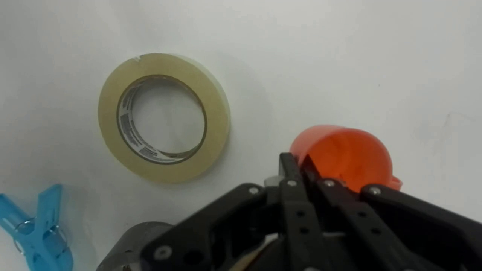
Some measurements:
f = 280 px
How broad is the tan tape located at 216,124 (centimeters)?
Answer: around 12.0 cm
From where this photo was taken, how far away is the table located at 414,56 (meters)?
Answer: around 0.239 m
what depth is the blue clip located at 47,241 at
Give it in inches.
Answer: around 11.8 in
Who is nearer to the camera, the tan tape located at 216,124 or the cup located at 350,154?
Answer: the cup
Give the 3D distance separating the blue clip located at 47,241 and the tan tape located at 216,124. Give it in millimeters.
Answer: around 231 mm
